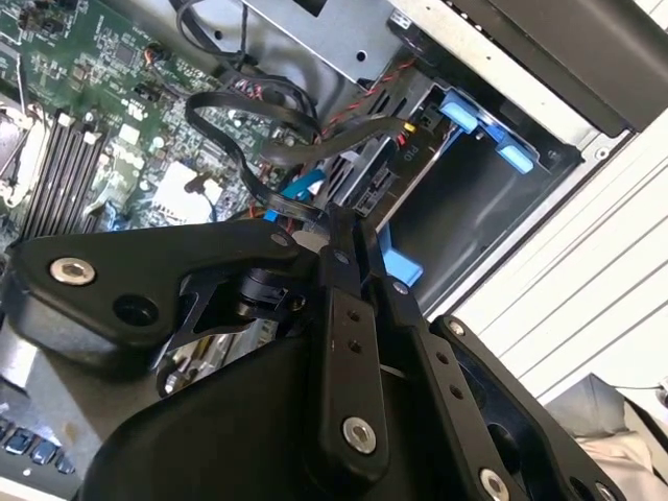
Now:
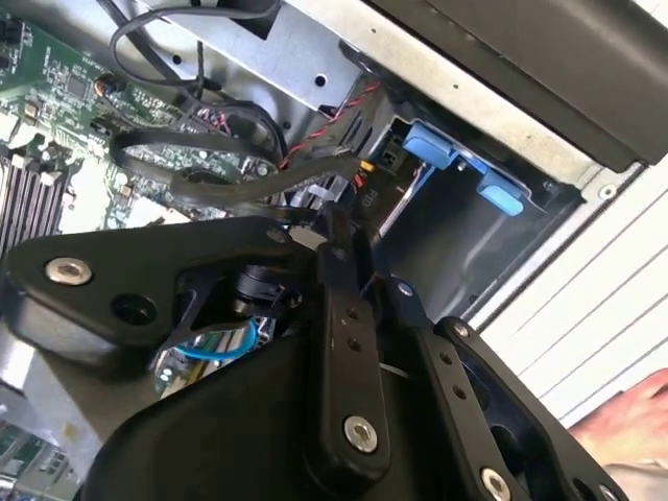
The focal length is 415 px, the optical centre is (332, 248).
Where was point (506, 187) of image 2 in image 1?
[520, 148]
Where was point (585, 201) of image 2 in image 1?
[583, 161]
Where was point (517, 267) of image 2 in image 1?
[524, 218]
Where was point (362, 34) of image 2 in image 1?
[419, 11]
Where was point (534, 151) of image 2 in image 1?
[546, 116]
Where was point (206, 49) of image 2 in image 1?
[249, 26]
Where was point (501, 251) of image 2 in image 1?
[510, 208]
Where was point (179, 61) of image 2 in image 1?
[220, 36]
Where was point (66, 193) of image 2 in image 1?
[103, 154]
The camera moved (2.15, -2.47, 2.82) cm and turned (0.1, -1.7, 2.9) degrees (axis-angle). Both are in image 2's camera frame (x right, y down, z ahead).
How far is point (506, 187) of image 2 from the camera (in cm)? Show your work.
Match in image 1: (520, 148)
Lens distortion: small
With the camera's turn undone = (520, 148) rotated by (-0.1, 1.7, -2.9) degrees = (530, 138)
Disparity in y = 138 − 187 = -49 px
Pixels from centre = 138 − 248 = -110 px
Depth = (focal length × move down − pixels from centre × move ahead) / disparity = (415 × (-2.47) − (-110) × 2.82) / (-49) = (-1025.05 − (-310.2)) / (-49) = -714.85 / (-49) = 14.6 cm
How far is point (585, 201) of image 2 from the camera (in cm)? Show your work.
Match in image 1: (583, 161)
Lens distortion: small
With the camera's turn undone = (583, 161) rotated by (-0.1, 1.7, -2.9) degrees = (595, 147)
Disparity in y = 147 − 201 = -54 px
Pixels from centre = 147 − 248 = -101 px
Depth = (focal length × move down − pixels from centre × move ahead) / disparity = (415 × (-2.47) − (-101) × 2.82) / (-54) = (-1025.05 − (-284.82)) / (-54) = -740.23 / (-54) = 13.7 cm
